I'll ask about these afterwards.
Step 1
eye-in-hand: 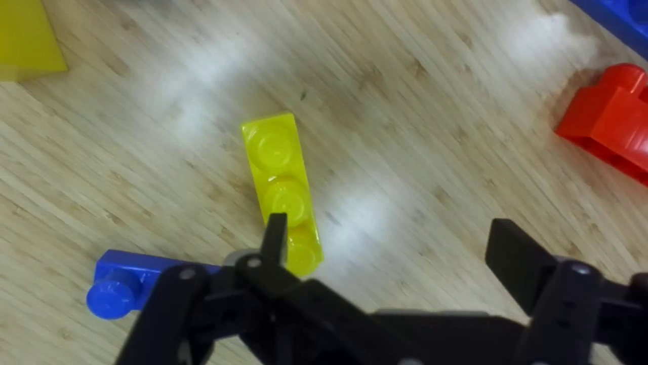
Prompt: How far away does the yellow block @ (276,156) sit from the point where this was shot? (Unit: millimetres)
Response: The depth is 193 mm.

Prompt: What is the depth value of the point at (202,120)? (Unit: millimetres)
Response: It's roughly 232 mm from the lens.

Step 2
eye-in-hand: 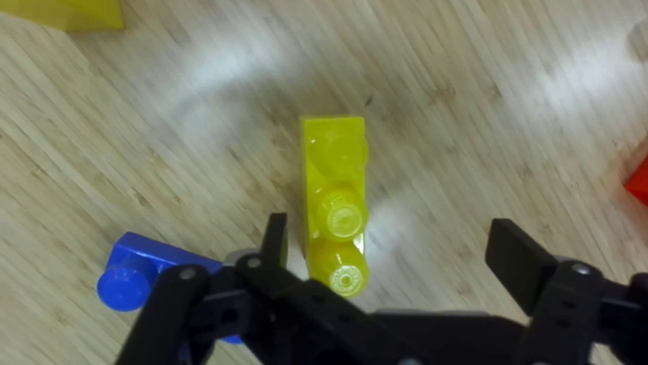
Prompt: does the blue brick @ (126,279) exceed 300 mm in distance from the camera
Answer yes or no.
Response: No

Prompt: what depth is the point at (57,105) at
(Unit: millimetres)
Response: 196 mm, roughly.

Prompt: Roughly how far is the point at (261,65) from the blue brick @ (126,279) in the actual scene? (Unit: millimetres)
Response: I'd say 132 mm.

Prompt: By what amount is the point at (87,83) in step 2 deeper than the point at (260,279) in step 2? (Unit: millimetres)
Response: Just about 89 mm.

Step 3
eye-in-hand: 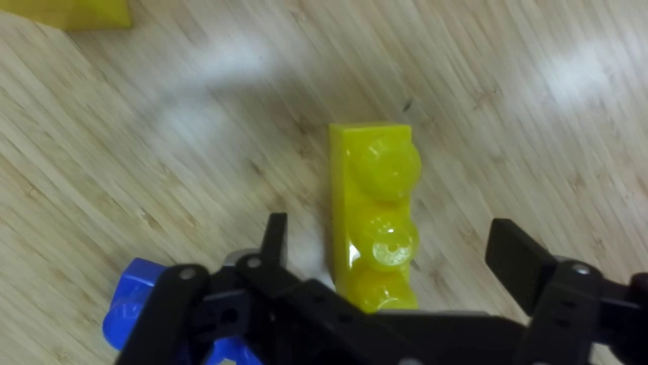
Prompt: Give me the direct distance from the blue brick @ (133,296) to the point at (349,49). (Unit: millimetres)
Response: My estimate is 155 mm.

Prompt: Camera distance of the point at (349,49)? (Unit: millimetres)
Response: That's 184 mm.

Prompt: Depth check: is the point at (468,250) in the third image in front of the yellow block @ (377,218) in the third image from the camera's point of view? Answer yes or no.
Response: No

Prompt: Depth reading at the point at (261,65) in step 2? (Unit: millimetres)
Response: About 206 mm from the camera.

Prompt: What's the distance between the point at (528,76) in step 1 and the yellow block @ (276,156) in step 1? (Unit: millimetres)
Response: Roughly 195 mm in a straight line.

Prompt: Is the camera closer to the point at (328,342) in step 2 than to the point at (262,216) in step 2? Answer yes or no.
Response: Yes

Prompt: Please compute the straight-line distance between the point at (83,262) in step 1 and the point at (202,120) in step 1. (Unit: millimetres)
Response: Straight line: 120 mm.

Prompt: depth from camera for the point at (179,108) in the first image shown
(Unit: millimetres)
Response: Somewhere near 228 mm.

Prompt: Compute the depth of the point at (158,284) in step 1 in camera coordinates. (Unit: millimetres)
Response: Maybe 101 mm.

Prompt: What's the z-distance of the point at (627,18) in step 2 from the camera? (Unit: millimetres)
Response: Maybe 230 mm.

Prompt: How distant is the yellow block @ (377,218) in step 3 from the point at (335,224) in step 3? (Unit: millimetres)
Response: They're about 45 mm apart.

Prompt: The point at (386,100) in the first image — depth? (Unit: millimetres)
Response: Somewhere near 251 mm.

